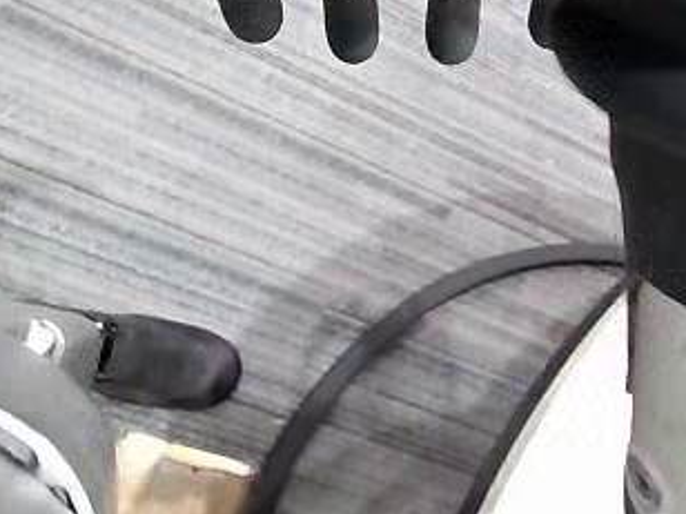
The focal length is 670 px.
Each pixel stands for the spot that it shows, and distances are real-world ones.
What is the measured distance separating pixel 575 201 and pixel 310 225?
26.9cm

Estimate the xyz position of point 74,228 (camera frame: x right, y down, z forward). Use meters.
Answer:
(-0.211, -0.024, 0.566)

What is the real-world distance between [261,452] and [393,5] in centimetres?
42.3

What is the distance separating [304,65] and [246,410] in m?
0.31

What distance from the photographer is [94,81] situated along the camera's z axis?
581 millimetres

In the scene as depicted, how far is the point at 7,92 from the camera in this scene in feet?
1.87

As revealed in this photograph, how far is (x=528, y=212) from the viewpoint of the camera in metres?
0.64

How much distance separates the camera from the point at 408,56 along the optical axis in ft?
2.08

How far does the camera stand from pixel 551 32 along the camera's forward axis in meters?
0.07

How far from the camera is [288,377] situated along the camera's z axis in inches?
22.89

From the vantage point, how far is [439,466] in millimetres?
594

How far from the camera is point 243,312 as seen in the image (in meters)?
0.58

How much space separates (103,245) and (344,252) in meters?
0.20

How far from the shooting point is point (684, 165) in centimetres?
6.0

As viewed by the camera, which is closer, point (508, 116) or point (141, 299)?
point (141, 299)

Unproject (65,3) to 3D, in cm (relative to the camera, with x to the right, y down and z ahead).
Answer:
(-23.0, -21.4, 58.4)

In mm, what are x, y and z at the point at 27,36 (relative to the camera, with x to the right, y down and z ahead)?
(-255, -181, 576)

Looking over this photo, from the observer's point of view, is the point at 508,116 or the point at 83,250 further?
the point at 508,116

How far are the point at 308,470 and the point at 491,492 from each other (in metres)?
0.36

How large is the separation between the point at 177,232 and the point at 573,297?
0.37 meters
